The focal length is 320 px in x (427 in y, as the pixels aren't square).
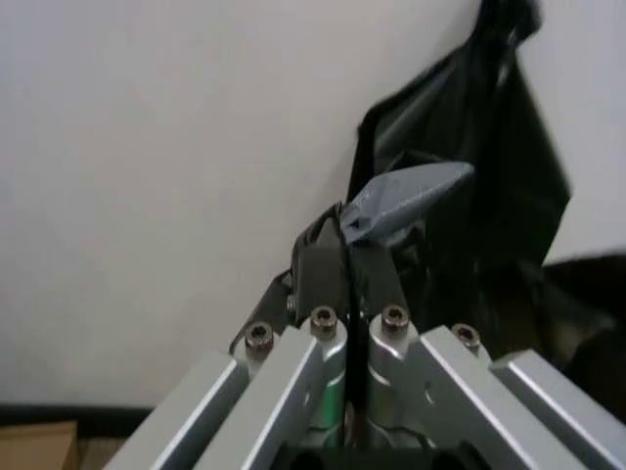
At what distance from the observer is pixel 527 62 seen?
16.61 inches

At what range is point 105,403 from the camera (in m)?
0.493

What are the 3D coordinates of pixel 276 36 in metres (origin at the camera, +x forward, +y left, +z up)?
(0.367, 0.041, 0.174)

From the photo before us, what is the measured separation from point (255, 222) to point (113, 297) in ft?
0.701

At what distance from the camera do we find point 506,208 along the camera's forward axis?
43.3cm

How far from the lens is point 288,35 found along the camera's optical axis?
0.369m

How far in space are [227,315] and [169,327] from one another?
8.5 centimetres

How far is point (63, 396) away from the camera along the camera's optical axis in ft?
1.565

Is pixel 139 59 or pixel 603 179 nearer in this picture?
pixel 139 59

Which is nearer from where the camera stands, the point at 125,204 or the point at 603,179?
the point at 125,204

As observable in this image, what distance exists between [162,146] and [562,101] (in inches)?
21.57

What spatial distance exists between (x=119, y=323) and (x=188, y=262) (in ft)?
0.411

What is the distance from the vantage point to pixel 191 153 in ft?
1.291

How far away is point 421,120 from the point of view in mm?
382

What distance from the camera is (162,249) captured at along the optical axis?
42.7 centimetres

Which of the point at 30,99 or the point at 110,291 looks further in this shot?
the point at 110,291

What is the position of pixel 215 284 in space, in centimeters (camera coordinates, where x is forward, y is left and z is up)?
(45.6, 13.8, -5.2)

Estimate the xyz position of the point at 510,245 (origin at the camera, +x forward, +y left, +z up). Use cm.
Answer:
(44.8, -28.4, -1.0)

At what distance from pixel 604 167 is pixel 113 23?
699 mm

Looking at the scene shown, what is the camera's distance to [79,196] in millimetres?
388

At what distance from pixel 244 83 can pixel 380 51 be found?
171 mm
